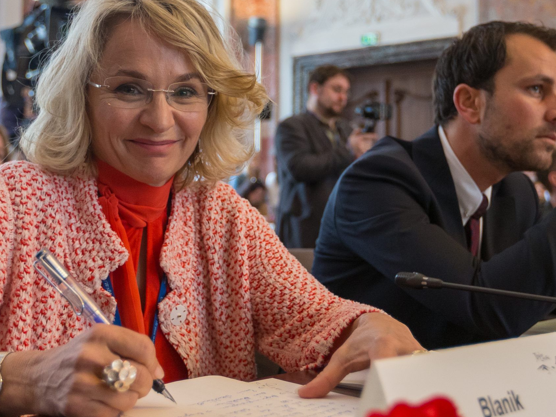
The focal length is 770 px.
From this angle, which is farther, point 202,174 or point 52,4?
point 52,4

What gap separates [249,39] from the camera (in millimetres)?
9115

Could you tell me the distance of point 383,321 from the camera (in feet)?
3.67

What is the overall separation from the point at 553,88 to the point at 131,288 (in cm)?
109

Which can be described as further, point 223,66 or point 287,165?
point 287,165

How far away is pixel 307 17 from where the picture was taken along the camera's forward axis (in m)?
9.08

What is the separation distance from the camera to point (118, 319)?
1.22 meters

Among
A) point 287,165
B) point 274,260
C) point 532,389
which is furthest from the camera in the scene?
point 287,165

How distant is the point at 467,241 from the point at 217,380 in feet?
2.92

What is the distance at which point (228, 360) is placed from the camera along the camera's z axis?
1.35 m

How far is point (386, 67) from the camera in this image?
8684 mm

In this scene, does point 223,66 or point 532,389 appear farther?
point 223,66

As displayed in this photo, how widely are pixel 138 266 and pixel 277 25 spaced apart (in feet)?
27.5

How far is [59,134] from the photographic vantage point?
1.27m

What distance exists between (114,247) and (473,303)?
0.64 m

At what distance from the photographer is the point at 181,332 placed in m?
1.25

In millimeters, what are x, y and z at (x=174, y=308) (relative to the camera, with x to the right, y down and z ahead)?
(-168, 160, 1249)

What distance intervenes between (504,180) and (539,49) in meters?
0.33

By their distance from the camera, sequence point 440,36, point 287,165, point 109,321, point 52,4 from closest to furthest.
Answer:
point 109,321, point 52,4, point 287,165, point 440,36

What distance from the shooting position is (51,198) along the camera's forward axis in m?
1.20

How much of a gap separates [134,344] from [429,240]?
0.81 m

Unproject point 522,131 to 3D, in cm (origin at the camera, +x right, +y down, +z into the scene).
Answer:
(55, -17, 173)

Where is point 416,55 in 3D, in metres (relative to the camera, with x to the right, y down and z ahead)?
(1.50, -1.66, 8.25)
